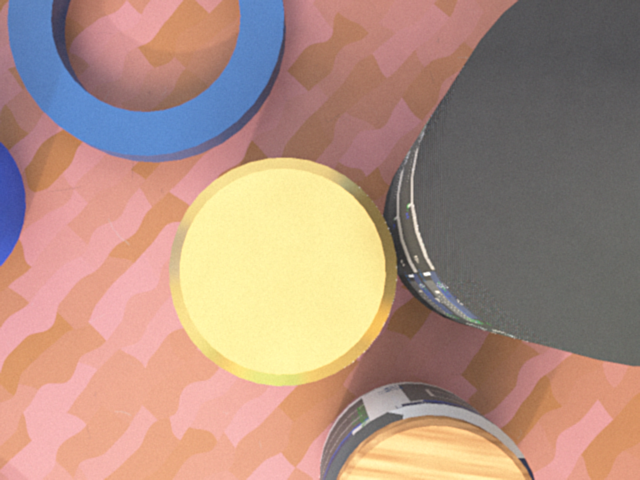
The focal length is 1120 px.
| estimated depth of the can at (283, 271) (mm) | 359 |
| more distant: pixel (262, 215) or pixel (514, 317) | pixel (262, 215) |
| real distance pixel (98, 52) to pixel (377, 276) (mm) | 184 |
| pixel (384, 361) or pixel (457, 408) farther away | pixel (384, 361) |
| depth reading for pixel (377, 276) (mm) | 358 |
| camera depth of pixel (98, 52) (mm) | 473 |
